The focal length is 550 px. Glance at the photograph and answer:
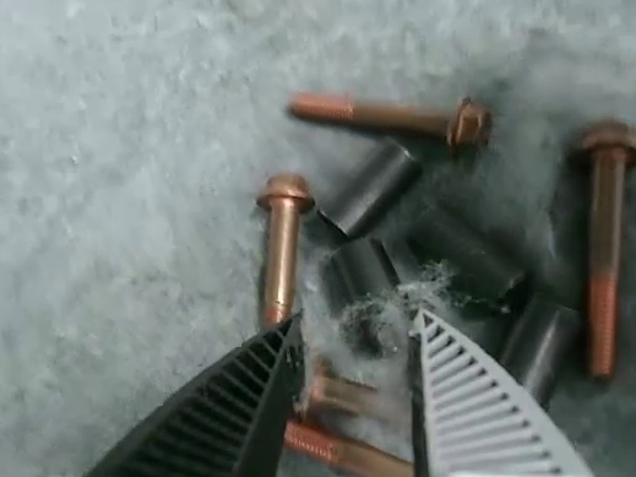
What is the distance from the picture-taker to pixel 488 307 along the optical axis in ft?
0.515

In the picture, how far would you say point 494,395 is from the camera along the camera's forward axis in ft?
0.311

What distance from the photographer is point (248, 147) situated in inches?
8.47

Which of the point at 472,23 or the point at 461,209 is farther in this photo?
the point at 472,23

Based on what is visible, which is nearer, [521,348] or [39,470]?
[521,348]

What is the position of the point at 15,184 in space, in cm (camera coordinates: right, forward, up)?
(-13.3, 24.5, 2.4)

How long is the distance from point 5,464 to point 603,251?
205 mm

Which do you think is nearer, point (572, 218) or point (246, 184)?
point (572, 218)

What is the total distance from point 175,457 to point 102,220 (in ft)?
0.507

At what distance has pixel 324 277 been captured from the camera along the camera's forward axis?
0.602 ft

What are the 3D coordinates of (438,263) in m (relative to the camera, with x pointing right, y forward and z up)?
(0.036, 0.164, -0.007)

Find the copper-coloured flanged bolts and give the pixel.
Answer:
[281,250]

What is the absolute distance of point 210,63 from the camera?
0.240m

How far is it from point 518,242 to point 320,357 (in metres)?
0.071

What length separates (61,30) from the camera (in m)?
0.279

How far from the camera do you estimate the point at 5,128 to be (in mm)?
262

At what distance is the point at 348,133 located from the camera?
20.3cm

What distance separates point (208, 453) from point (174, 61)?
19.9cm
